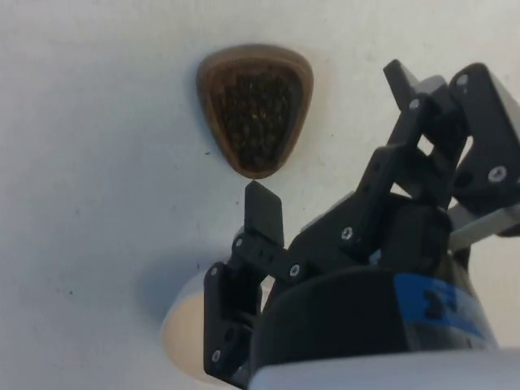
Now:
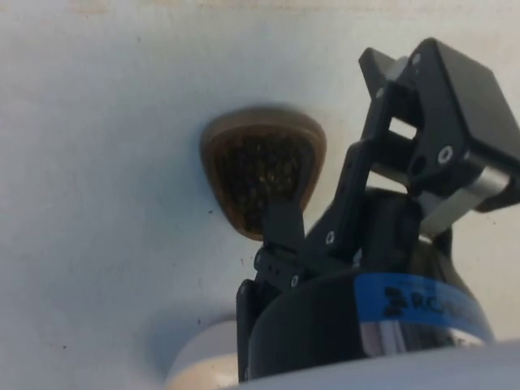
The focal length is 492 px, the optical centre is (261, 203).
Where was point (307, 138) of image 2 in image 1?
[296, 73]
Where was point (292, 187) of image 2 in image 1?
[282, 125]
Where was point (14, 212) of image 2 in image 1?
[23, 153]
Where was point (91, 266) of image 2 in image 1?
[95, 208]
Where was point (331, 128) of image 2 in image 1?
[318, 68]
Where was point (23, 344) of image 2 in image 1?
[30, 289]
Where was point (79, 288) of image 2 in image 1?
[84, 231]
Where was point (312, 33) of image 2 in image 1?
out of view
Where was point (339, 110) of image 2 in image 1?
[325, 50]
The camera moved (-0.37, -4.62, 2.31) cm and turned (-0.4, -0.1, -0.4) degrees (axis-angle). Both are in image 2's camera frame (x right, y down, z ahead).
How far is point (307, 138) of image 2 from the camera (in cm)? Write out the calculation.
In image 1: (296, 73)
Lens distortion: small
With the camera's turn undone = (296, 73) rotated by (0.4, 0.1, 0.4) degrees = (298, 70)
Parallax in y = 70 - 138 = -68 px
Pixels from centre = 70 - 203 = -133 px
Depth = (focal length * move down - pixels from centre * move ahead) / parallax = (492 * (-4.62) - (-133) * 2.31) / (-68) = (-2273.04 - (-307.23)) / (-68) = -1965.81 / (-68) = 28.9 cm
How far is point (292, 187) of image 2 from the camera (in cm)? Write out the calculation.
In image 1: (282, 125)
Lens distortion: small
With the camera's turn undone = (282, 125) rotated by (0.4, 0.1, 0.4) degrees = (283, 122)
Parallax in y = 122 - 187 = -65 px
Pixels from centre = 122 - 203 = -81 px
Depth = (focal length * move down - pixels from centre * move ahead) / parallax = (492 * (-4.62) - (-81) * 2.31) / (-65) = (-2273.04 - (-187.11)) / (-65) = -2085.93 / (-65) = 32.1 cm
